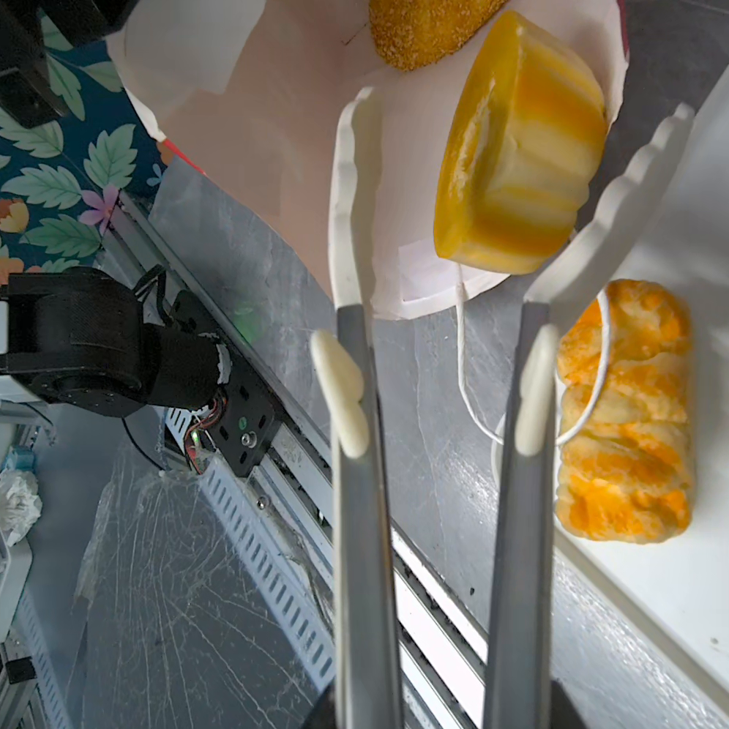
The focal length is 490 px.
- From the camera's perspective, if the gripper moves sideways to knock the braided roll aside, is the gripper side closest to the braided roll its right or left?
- Right.
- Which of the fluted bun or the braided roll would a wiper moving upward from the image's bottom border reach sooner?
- The braided roll.
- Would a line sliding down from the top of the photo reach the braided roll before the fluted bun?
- No.
